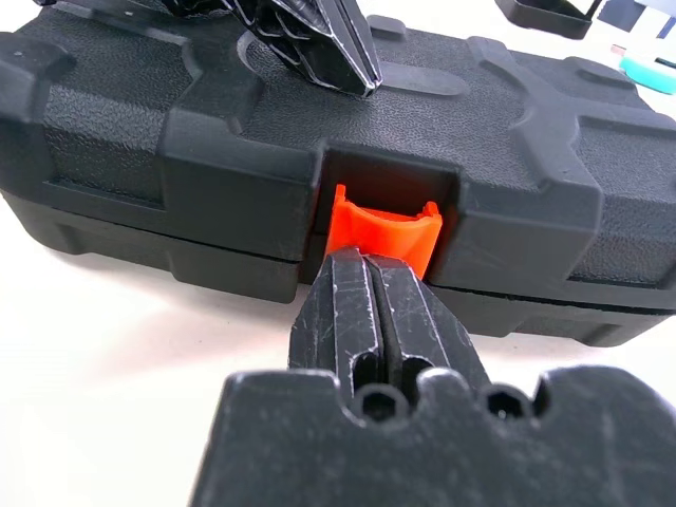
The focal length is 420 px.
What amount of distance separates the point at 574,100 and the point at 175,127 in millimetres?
135

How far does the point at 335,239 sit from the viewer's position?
101 mm

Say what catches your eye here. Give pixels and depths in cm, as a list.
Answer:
- small orange latch (387, 226): 9.6 cm

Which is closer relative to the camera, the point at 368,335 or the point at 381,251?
the point at 368,335

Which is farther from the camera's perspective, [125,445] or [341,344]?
[125,445]

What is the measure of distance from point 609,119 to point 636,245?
0.174 feet

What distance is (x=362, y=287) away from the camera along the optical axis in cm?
7.5

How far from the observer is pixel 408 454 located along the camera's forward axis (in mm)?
45

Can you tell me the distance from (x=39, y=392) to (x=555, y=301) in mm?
144

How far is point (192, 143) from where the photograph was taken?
10.0cm

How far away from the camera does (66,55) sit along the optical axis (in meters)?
0.12

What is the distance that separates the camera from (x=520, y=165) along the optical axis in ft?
0.36

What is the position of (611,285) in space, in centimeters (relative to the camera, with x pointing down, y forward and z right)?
(0.9, 11.8, 8.0)

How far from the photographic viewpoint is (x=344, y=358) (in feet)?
0.20

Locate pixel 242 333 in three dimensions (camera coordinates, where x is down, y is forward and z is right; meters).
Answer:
(0.025, 0.126, -0.027)

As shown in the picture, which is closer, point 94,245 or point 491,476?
point 491,476

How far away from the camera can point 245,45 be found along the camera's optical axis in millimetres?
141

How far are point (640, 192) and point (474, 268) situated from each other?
50 millimetres
